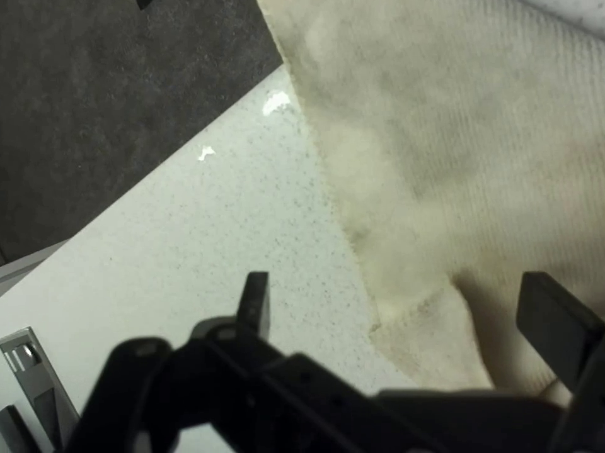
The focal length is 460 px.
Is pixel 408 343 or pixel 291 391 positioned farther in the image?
pixel 408 343

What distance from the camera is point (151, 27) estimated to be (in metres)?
1.675

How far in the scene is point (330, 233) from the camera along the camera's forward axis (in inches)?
9.66

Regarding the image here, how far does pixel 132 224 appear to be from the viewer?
38.9cm

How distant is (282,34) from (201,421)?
0.514 ft

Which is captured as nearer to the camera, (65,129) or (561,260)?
(561,260)

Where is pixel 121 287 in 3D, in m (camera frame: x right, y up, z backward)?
(-0.176, -0.059, -0.451)

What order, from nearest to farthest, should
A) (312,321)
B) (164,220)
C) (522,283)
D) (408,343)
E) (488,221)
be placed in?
(522,283), (488,221), (408,343), (312,321), (164,220)

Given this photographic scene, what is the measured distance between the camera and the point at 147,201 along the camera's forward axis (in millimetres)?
358

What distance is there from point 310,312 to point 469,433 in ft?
0.647

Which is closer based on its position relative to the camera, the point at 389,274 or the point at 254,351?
the point at 254,351

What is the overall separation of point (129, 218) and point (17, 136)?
298.5cm

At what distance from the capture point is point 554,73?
0.477 ft

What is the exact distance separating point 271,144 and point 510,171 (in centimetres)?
12.5

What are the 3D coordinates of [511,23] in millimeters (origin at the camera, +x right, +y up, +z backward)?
(67, 65, -149)

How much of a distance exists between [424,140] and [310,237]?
3.71 inches

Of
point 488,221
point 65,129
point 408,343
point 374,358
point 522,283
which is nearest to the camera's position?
point 522,283

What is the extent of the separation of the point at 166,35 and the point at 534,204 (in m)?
1.713

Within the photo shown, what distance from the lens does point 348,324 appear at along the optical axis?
262 mm

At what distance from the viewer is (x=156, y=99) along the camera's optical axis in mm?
1814

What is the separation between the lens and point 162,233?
0.361 m

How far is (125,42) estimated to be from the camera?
179.9 centimetres

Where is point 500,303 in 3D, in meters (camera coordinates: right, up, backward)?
(0.081, -0.032, -0.189)
